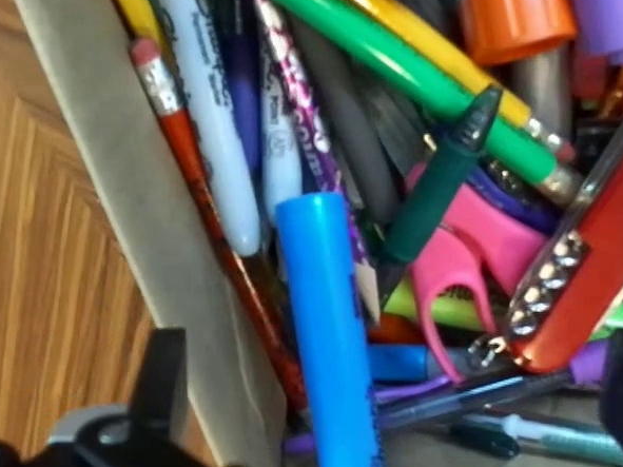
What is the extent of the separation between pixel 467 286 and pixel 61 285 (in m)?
0.141

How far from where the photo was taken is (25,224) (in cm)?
26.2

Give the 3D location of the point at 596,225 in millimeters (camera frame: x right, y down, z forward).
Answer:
(73, -2, 205)

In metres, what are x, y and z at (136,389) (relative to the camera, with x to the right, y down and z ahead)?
(-0.030, 0.027, 0.129)

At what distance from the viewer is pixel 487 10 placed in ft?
0.643

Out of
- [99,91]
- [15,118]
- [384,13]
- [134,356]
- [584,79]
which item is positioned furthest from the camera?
[134,356]

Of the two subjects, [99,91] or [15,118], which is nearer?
[99,91]

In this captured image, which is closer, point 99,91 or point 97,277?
point 99,91

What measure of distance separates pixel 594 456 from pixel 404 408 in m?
0.054

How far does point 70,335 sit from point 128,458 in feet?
0.593

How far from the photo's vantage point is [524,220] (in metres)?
0.224

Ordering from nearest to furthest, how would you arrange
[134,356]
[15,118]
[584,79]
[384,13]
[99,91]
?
[99,91]
[384,13]
[584,79]
[15,118]
[134,356]

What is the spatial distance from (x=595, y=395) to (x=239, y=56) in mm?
142

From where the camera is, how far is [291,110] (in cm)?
20.3

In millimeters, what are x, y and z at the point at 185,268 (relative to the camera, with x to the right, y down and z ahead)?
(-31, 9, 189)

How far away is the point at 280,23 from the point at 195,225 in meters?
0.057

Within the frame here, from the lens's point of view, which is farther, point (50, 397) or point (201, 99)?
point (50, 397)

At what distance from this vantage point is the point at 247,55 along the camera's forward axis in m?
0.204

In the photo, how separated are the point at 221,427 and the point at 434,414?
0.258 feet

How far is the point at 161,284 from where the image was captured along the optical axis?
170 millimetres

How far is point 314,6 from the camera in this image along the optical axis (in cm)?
18.0

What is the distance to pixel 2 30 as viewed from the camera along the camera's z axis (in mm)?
240

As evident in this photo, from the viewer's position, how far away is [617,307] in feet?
0.727
